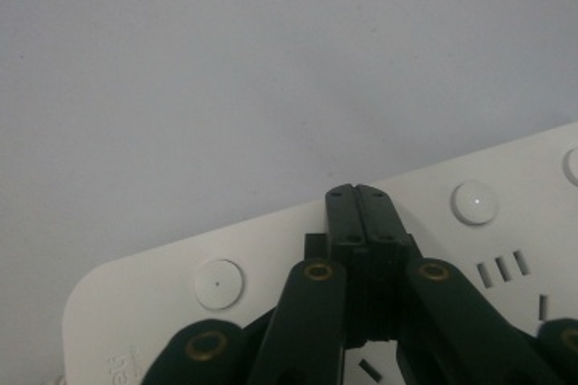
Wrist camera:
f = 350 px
[INFO] the round button seen at (475, 202) width, estimated (centimetres): 1.4
[INFO] the round button seen at (475, 202) distance to camera (centimetres): 11.2
[INFO] distance from camera to the power strip (centimetres): 11.3
